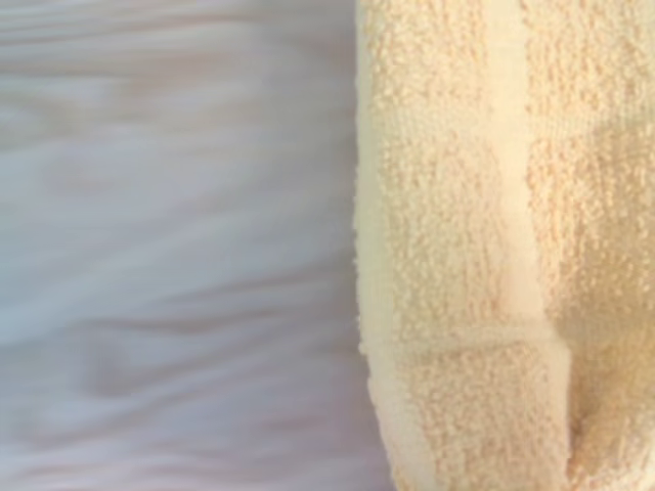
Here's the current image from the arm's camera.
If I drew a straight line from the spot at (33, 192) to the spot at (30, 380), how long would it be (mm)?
58

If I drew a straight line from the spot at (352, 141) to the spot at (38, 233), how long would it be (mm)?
104

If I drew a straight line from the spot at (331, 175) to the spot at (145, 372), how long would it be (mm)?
85

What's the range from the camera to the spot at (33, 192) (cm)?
19.6

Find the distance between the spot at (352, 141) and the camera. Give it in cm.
20.2

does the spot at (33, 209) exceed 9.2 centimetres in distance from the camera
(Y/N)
Y.

